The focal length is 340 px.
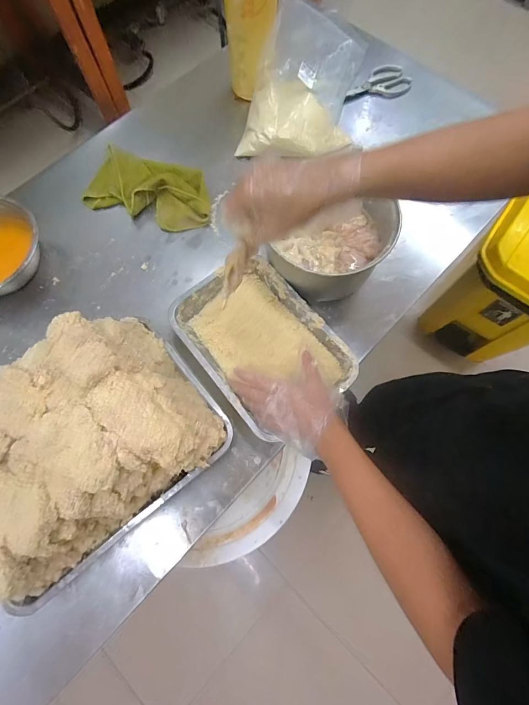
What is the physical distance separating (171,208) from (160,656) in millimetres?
1489

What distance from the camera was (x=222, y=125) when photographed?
2.806 feet

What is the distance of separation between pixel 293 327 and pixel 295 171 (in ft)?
1.03

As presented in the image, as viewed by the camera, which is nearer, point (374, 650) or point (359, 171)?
point (359, 171)

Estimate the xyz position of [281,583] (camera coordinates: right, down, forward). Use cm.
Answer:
(6.3, 87.2, 130.8)

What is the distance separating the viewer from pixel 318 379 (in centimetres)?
51.8

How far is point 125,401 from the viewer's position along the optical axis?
43.5cm

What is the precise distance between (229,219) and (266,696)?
1650 mm

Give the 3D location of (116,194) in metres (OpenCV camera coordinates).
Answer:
(-0.319, -0.341, 0.720)

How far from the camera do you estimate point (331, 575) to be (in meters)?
1.32

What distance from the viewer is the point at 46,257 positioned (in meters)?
0.69

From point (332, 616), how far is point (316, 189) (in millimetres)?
1465

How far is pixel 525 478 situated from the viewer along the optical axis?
0.50 m

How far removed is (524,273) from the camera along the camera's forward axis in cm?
98.2

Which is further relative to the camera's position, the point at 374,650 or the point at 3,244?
the point at 374,650

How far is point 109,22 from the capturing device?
1.85 meters

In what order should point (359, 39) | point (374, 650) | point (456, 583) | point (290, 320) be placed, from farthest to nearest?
1. point (374, 650)
2. point (359, 39)
3. point (290, 320)
4. point (456, 583)

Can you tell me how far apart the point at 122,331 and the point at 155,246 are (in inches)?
10.13

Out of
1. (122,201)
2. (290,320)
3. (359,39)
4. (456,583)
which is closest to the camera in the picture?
(456,583)

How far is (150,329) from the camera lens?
60.3 centimetres

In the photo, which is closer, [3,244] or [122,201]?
[3,244]

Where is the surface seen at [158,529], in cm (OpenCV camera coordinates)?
(-17.1, 28.2, 54.9)

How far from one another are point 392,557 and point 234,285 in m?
0.39
